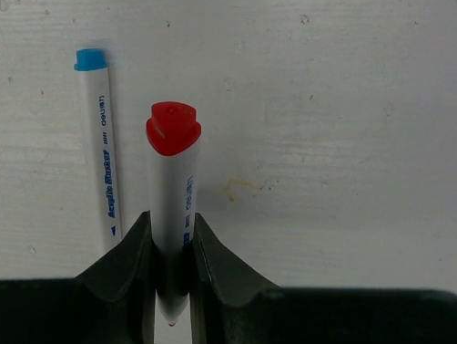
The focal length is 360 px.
Report the distance the light blue cap at column 90, row 57 lies ahead of the fingertips along the gripper's heading. (in centimetres) Return JSON. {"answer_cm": 3.3}
Where does the light blue cap at column 90, row 57 sit laterally compared with the fingertips? (in centimetres) Return JSON. Positive means right. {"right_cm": -3.1}
In a straight line, how far is the red cap at column 173, row 129 from the fingertips? (in centimetres) Return JSON. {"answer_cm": 6.7}
